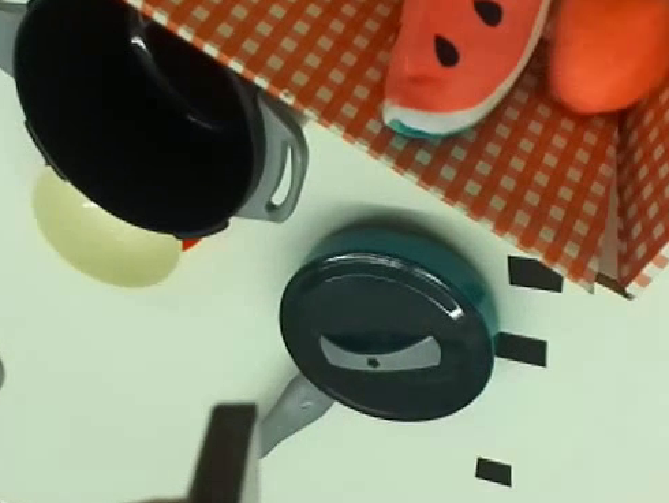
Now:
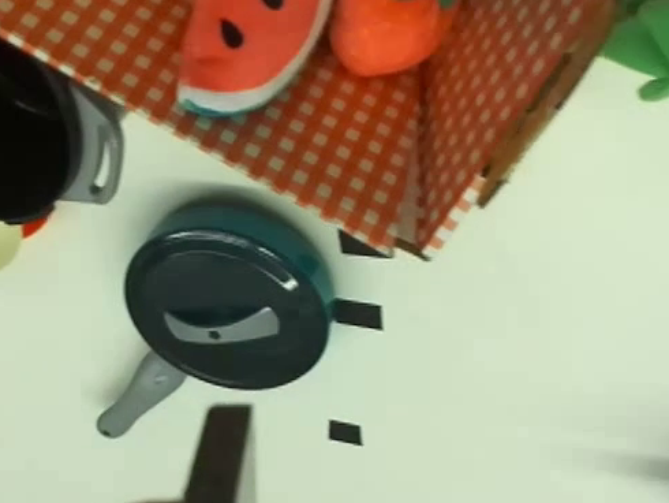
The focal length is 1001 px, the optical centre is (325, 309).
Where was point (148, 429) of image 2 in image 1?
[287, 452]
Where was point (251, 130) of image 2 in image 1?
[447, 152]
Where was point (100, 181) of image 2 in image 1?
[277, 198]
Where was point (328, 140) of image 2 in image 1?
[526, 165]
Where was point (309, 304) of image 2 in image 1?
[474, 335]
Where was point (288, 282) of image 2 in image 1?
[454, 311]
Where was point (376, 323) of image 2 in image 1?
[539, 359]
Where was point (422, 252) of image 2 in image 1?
[625, 289]
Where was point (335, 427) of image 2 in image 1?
[483, 465]
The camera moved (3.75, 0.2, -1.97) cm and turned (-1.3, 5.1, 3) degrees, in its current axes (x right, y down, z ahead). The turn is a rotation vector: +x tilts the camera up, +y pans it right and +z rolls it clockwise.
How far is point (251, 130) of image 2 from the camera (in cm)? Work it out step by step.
Match in image 1: (447, 152)
Lens distortion: small
Corrected for the turn = (447, 152) rotated by (1.3, -5.1, -3) degrees = (349, 126)
Disparity in x = 349 - 251 = 98 px
Pixels from centre = 349 - 325 = 24 px
Depth = (focal length × move right - pixels from centre × move ahead) / disparity = (1001 × 3.75 - 24 × (-1.97)) / 98 = (3753.75 - (-47.28)) / 98 = 3801.03 / 98 = 38.8 cm
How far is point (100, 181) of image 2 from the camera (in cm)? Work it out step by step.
Match in image 1: (277, 198)
Lens distortion: small
Corrected for the turn = (277, 198) rotated by (1.3, -5.1, -3) degrees = (180, 179)
Disparity in x = 180 - 100 = 80 px
Pixels from centre = 180 - 325 = -145 px
Depth = (focal length × move right - pixels from centre × move ahead) / disparity = (1001 × 3.75 - (-145) × (-1.97)) / 80 = (3753.75 - 285.65) / 80 = 3468.1 / 80 = 43.4 cm
